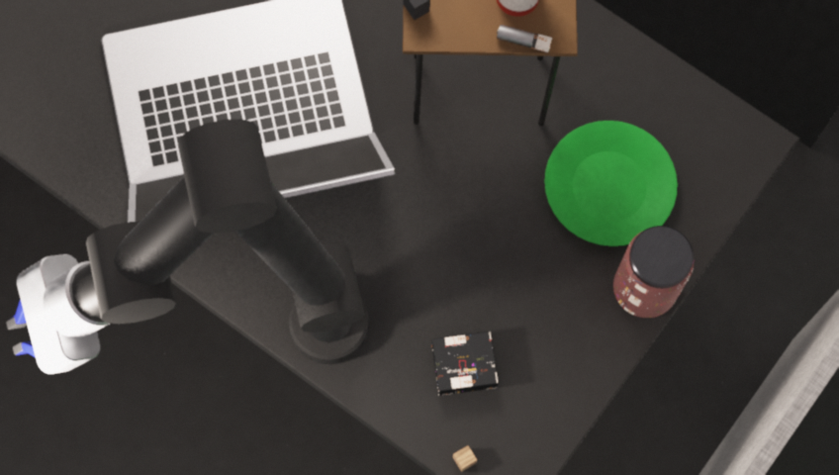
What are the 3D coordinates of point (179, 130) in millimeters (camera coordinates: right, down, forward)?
(-322, -144, 2359)

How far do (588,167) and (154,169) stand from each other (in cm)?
57.9

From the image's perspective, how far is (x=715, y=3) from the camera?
2.950m

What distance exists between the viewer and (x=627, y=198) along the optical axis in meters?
2.353

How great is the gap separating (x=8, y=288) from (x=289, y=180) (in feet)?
3.378

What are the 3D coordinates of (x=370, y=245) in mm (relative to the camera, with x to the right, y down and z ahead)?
(-65, 11, 2330)

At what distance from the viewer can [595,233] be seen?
2.327 metres

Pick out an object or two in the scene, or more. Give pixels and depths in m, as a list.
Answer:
- laptop [247, 78]: 2.383 m
- jar [653, 271]: 2.173 m

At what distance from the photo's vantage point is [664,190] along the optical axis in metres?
2.347

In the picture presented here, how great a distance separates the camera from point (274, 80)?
238.3 cm

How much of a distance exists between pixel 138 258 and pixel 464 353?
61.1 centimetres

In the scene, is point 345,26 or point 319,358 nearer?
point 319,358

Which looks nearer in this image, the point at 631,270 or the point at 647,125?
the point at 631,270

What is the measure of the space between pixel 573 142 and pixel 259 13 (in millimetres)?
465

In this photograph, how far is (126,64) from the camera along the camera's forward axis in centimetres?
238.7

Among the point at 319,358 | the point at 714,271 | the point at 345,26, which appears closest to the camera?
the point at 319,358

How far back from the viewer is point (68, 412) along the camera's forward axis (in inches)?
117.97

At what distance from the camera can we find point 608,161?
236.8 cm
